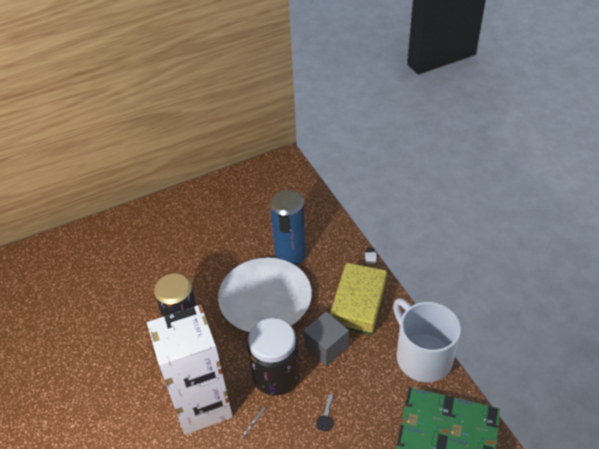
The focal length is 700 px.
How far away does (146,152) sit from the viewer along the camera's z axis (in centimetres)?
124.5

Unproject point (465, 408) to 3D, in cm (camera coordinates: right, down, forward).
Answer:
(22.6, 25.0, 95.0)

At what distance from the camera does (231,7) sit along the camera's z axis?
1125 mm

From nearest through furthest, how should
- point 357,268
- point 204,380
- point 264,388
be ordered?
point 204,380, point 264,388, point 357,268

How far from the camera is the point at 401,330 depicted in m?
0.979

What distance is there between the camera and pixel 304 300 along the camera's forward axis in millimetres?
1097

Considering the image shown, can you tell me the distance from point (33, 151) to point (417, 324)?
0.673m

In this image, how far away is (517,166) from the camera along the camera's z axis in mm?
2637

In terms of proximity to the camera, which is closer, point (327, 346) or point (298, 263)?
point (327, 346)

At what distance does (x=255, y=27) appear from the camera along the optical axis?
1171mm

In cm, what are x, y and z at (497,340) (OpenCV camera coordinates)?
(60.4, 35.3, 213.4)

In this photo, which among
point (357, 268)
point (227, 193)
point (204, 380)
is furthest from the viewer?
point (227, 193)

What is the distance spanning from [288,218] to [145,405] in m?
0.345

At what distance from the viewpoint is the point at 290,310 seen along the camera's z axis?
109.7 centimetres

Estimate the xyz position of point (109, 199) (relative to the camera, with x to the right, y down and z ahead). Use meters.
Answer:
(-0.348, -0.045, 1.279)

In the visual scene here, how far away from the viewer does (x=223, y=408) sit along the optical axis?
0.959 meters

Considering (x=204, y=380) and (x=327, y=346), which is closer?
(x=204, y=380)

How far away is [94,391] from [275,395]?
0.267 meters

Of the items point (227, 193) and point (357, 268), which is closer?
point (357, 268)

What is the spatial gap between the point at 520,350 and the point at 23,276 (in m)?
1.494

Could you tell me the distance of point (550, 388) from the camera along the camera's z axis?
2.018m

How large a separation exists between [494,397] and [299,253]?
3.684 ft

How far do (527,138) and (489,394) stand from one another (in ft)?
3.779
